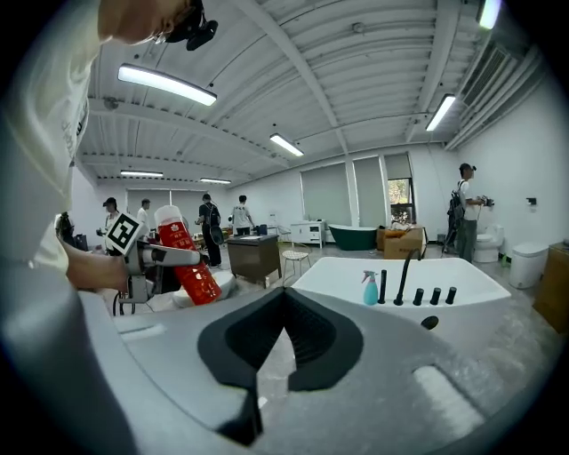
In the comparison between the point at 167,221 and the point at 308,201, the closer to the camera is the point at 167,221.
From the viewpoint of this photo, the point at 279,209 is 4.79 m away.
Between the point at 361,254 and the point at 332,272, the lens is nearest to the point at 332,272.
In this image, the depth of the point at 193,189 is roughly 4.80 m.
